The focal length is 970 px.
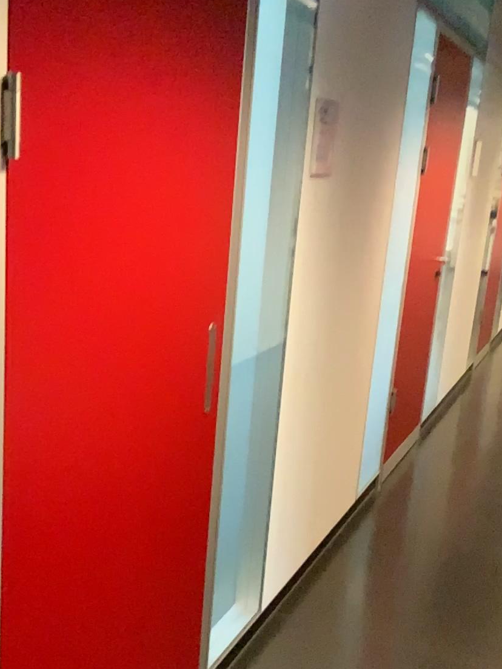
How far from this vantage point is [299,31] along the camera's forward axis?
284 centimetres

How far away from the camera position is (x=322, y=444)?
3.52 meters

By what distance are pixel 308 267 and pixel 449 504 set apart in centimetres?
195

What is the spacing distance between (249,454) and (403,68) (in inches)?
72.1

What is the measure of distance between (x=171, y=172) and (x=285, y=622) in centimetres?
181

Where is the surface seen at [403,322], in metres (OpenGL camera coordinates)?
(0.74, 0.06, -4.71)

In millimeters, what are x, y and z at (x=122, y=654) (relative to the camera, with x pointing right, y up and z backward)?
(-293, -724, -2143)

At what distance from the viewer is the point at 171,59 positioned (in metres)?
1.97

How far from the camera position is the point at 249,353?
2.86 m

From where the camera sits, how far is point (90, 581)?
195cm

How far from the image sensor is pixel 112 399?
1.94 m

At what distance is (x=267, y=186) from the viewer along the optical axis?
2872 mm

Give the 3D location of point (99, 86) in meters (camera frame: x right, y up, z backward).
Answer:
(-0.26, 0.43, -1.72)

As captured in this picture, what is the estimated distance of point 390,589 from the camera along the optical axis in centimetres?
358

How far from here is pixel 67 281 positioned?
1715 mm

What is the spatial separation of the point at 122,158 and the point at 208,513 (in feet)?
3.61
